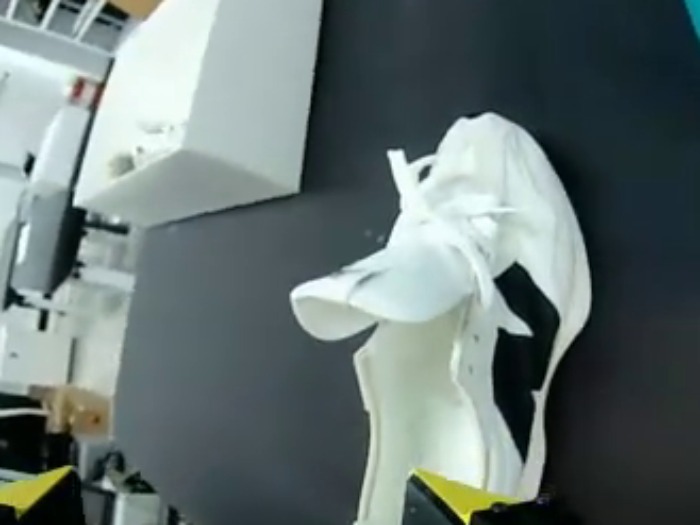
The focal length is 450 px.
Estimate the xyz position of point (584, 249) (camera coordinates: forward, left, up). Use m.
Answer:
(0.259, -0.150, 0.012)

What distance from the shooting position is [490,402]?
7.80 inches

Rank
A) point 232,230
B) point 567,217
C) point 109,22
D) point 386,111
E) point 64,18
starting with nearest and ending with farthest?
point 567,217 → point 386,111 → point 232,230 → point 64,18 → point 109,22

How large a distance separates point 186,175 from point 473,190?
1.011 feet

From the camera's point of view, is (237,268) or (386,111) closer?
(386,111)

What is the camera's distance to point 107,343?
273.0 centimetres

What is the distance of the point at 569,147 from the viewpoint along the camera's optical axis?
28.9cm

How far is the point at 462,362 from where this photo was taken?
194 mm

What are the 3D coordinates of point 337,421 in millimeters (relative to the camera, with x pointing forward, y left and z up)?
(365, 8, -134)

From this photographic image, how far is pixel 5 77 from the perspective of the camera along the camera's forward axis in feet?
9.52

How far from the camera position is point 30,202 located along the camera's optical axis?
1.88 m

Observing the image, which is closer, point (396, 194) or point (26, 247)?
point (396, 194)

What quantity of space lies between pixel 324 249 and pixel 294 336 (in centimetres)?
8.8

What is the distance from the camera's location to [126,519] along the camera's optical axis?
1488 mm

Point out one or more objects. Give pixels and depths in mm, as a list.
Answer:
- white shoe [467,317]: 204 mm

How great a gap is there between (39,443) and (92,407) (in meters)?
1.70

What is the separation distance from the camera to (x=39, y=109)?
382.2 cm

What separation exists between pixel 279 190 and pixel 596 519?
1.339 feet
